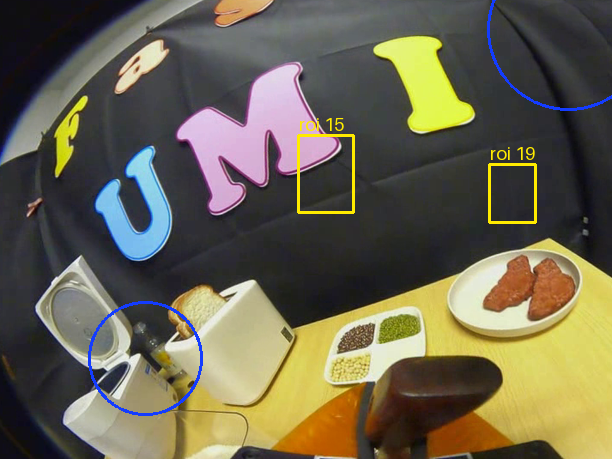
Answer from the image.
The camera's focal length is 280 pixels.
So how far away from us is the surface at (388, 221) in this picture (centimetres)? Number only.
56.7
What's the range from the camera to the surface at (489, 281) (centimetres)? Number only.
34.1
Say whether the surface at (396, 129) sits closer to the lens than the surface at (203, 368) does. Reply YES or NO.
NO.
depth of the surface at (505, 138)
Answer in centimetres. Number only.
46.5
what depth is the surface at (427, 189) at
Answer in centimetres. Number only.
53.3
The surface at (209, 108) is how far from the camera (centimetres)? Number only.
61.2
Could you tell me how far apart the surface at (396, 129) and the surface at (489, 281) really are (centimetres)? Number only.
39.1
